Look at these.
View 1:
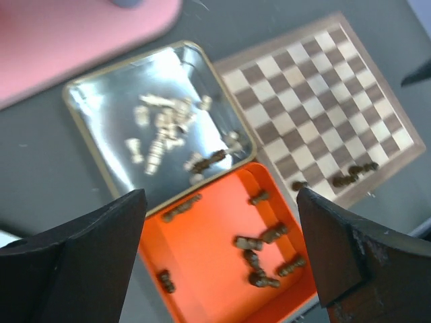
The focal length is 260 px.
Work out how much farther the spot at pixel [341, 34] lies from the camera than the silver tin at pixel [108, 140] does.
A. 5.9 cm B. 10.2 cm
B

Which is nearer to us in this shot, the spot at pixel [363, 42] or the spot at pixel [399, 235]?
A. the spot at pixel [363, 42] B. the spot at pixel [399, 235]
B

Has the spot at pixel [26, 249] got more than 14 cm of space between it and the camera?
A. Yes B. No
B

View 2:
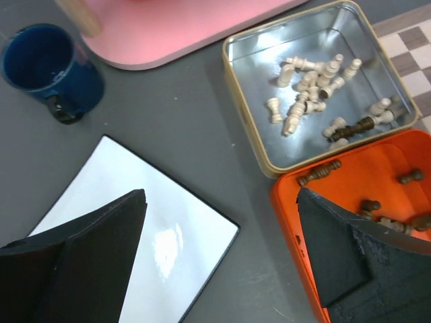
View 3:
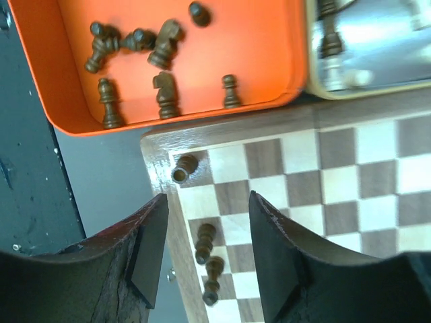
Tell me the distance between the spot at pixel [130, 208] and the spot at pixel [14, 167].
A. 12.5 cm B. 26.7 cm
A

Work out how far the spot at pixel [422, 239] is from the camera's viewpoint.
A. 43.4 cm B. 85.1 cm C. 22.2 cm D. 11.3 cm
C

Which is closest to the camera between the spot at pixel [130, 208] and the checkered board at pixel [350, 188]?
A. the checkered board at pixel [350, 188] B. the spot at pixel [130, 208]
A

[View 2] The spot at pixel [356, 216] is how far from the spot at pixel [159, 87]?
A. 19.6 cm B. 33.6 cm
B

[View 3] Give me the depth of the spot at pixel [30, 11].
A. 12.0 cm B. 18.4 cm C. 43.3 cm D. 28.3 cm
B

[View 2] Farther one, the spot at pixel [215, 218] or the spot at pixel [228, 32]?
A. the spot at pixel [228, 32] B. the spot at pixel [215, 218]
A

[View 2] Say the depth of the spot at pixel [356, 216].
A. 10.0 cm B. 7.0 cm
A

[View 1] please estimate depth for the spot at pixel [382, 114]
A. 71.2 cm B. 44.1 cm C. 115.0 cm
B

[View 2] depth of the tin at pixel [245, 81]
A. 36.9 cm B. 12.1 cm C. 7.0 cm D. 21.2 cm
A

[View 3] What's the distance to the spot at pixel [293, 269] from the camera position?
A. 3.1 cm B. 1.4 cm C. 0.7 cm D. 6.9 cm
D

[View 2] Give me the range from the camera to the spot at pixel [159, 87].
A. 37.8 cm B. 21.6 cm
A

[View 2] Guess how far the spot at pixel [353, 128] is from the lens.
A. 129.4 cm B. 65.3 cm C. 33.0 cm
C

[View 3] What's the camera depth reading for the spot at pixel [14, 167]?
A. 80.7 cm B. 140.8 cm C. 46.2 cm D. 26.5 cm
D

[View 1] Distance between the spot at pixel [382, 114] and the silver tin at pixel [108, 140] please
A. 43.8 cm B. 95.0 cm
A

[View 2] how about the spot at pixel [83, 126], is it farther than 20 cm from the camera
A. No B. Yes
B

